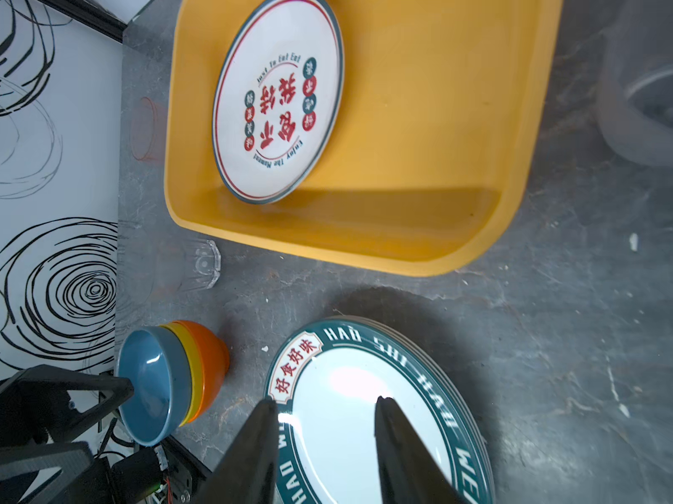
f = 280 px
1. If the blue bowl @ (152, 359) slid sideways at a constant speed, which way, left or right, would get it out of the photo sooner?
left
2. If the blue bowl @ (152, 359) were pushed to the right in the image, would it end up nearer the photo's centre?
yes
